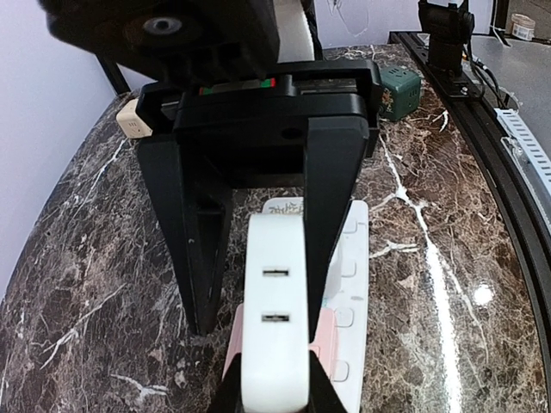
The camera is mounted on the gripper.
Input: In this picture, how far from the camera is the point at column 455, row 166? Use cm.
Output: around 30.5cm
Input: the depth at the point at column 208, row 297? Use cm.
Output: around 11.9cm
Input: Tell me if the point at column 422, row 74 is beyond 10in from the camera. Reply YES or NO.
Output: YES
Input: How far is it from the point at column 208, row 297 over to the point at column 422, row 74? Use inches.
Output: around 20.3in
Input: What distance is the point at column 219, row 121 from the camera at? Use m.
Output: around 0.101m
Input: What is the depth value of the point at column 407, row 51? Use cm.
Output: around 50.3cm
